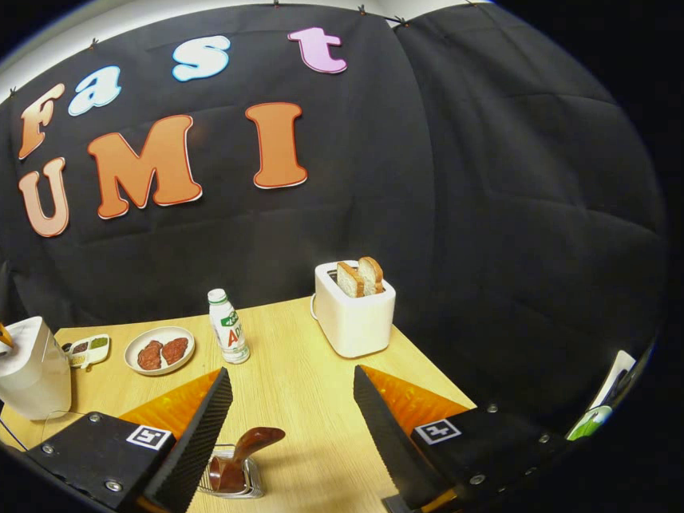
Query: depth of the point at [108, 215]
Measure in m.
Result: Close to 0.521 m.
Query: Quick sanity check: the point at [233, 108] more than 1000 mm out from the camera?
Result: no
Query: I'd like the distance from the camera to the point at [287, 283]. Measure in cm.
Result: The depth is 82.2 cm.
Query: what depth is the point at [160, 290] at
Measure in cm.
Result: 67.1 cm, roughly.
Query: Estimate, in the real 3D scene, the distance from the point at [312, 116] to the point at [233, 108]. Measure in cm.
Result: About 24.0 cm, straight-line.
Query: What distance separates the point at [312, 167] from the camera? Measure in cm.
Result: Close to 72.5 cm.
